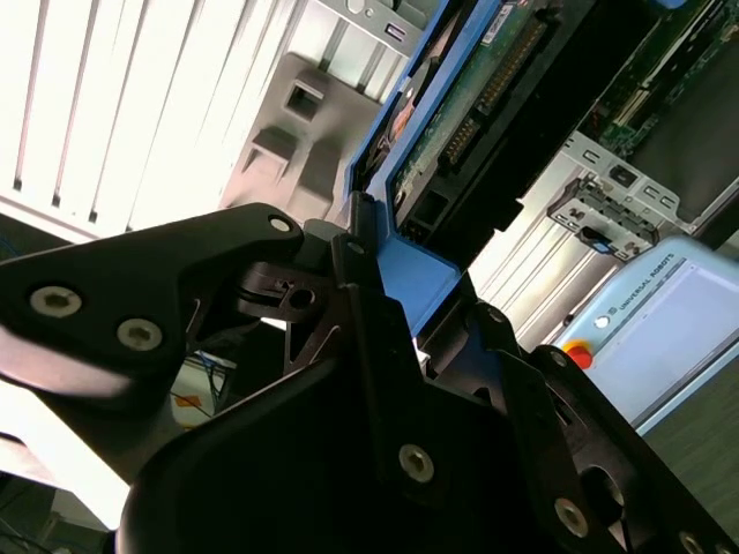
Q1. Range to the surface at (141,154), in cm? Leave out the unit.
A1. 47.1

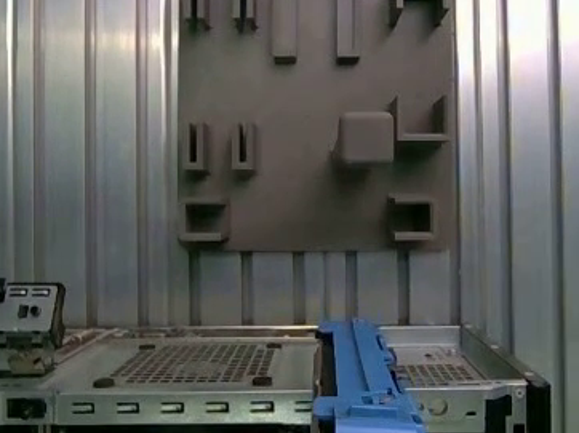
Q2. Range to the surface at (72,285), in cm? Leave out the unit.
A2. 49.3

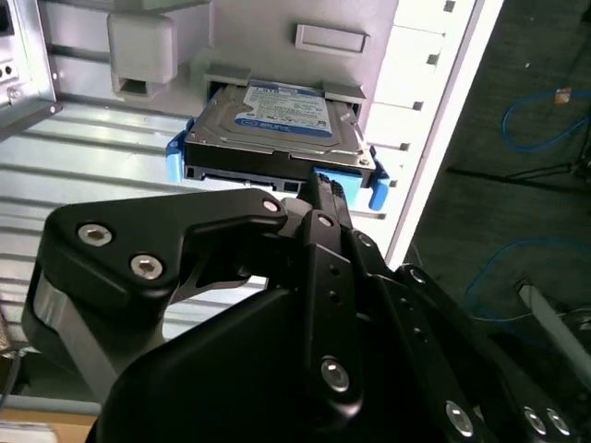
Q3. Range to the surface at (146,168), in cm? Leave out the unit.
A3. 36.3

